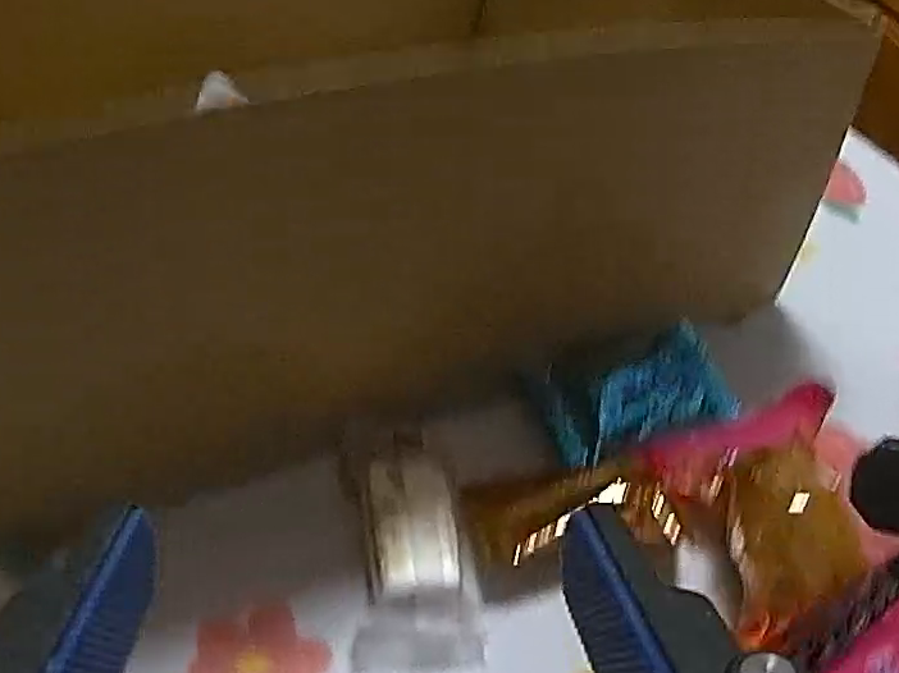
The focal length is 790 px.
**Question:** In the camera view, does sliding the teal packet located at (634, 392) toward the pale packet located at (416, 564) mean moving it left or right?
**Answer:** left

**Question:** Would sliding the teal packet located at (634, 392) leftward in the image start closing the horizontal gap to the pale packet located at (416, 564)?
**Answer:** yes

**Question:** A scan reads the image's pixels row by row starting from the top. Which does it reach first, the pale packet located at (416, 564) or the teal packet located at (634, 392)?
**Answer:** the teal packet

